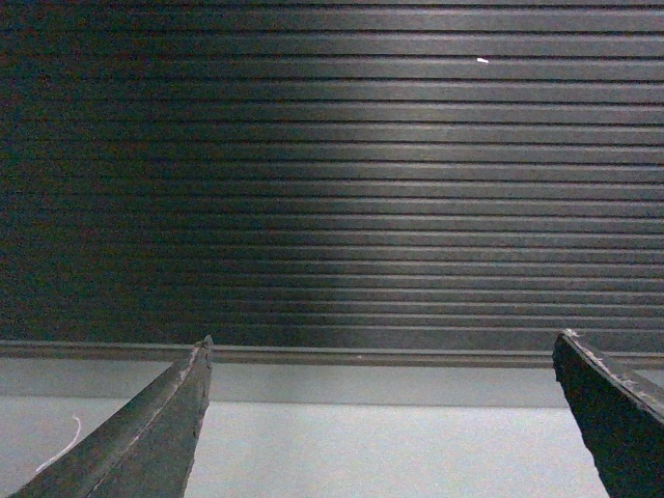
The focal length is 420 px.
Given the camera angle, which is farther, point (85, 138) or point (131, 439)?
point (85, 138)

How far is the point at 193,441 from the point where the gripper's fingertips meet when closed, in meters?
0.045

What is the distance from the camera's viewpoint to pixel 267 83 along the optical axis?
0.448 m

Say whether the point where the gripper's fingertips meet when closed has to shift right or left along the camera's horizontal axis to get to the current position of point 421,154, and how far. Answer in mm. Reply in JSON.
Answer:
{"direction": "right", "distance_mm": 85}

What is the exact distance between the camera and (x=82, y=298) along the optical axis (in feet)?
1.916

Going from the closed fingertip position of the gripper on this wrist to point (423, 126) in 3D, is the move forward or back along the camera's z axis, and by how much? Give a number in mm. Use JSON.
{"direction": "forward", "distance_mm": 363}

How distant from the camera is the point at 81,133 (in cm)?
48.4

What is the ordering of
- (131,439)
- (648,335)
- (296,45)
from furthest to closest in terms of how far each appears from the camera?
(648,335) > (296,45) > (131,439)

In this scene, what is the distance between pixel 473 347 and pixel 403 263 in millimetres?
181

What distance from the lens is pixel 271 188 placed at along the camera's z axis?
0.504 m

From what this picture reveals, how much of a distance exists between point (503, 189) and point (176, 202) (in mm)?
402

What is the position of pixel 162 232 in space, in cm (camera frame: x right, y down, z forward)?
(-23.0, -3.2, 53.9)

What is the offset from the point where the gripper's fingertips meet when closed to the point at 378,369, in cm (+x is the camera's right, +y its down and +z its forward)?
(5.0, 14.9, 53.5)

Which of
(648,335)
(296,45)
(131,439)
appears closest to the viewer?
(131,439)

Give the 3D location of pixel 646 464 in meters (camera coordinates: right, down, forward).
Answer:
(0.052, 0.035, 0.071)

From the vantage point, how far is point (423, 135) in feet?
1.534

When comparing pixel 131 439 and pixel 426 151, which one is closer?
pixel 131 439

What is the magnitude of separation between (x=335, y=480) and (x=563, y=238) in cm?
45.2

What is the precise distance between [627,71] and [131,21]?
522 mm

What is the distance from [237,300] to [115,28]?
1.142ft

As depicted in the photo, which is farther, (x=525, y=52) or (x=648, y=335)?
(x=648, y=335)

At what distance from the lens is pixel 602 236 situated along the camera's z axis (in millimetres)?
537

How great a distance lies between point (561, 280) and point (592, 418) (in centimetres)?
54.7

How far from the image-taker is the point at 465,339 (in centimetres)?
60.9

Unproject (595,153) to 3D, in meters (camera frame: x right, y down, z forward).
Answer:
(0.298, -0.122, 0.483)

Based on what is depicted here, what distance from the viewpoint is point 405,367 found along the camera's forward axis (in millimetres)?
633

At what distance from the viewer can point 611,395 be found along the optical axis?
8.0 cm
